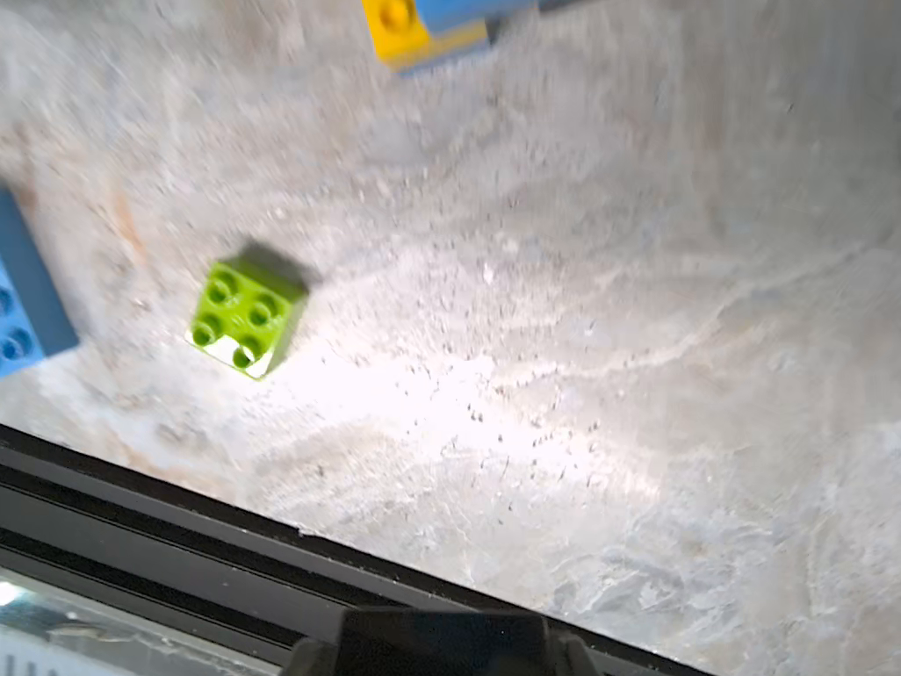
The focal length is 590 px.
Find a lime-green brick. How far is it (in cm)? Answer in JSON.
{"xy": [248, 305], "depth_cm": 20.6}
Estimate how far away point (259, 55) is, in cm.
20.3
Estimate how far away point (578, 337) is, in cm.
21.6
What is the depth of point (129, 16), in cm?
20.3
